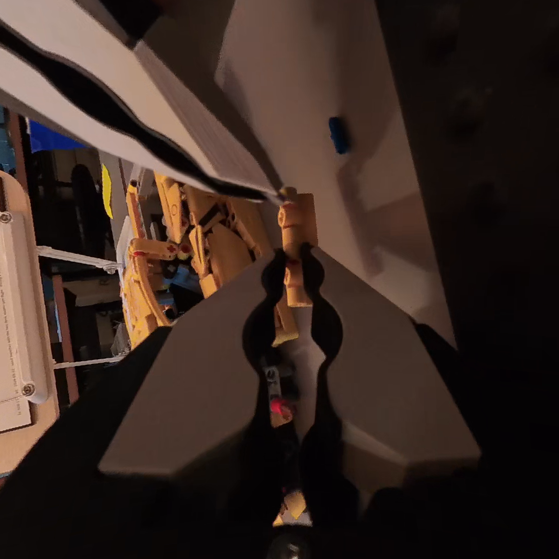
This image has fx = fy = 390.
What's the distance from my viewpoint to the small yellow Lego assembly at (298, 225)? Report lengths in m. Roughly is fine. Use a full sentence.
Answer:
The small yellow Lego assembly at (298, 225) has a depth from the camera of 0.15 m.
distance camera the wooden board at (43, 346)
Report lengths in m. Roughly is fine. Use a full sentence.
Answer:
From the lens, the wooden board at (43, 346) is about 0.44 m away.
Give the depth of the spot at pixel (157, 230) relative to the camera. Report lengths in m. Roughly is fine. Use a full sentence.
Answer:
Measured from the camera, the spot at pixel (157, 230) is 0.26 m away.
Find the distance between the small yellow Lego assembly at (298, 225) and the wooden board at (43, 346). Report lengths in m. Roughly is fine. Use a full sentence.
Answer:
A straight line from the small yellow Lego assembly at (298, 225) to the wooden board at (43, 346) would be 0.40 m long.
How far is the spot at pixel (109, 67) to the spot at pixel (493, 107)? Report lengths in m. Roughly is fine. Reply in plain English.
Answer:
Straight-line distance, the spot at pixel (109, 67) to the spot at pixel (493, 107): 0.10 m.
quick q: the spot at pixel (179, 406) under 0.03 m from the cam? Write 1 for yes and 0 for no.
Answer:
0
How far is the spot at pixel (403, 107) from where the picture was taken? Report lengths in m. Roughly is fine. Use a full sentence.
Answer:
The spot at pixel (403, 107) lies at roughly 0.11 m from the camera.
Which one is farther, camera-wise: the spot at pixel (406, 191) or the spot at pixel (109, 67)? Use a full sentence.
Answer:
As for the spot at pixel (406, 191) and the spot at pixel (109, 67), the farther away is the spot at pixel (406, 191).
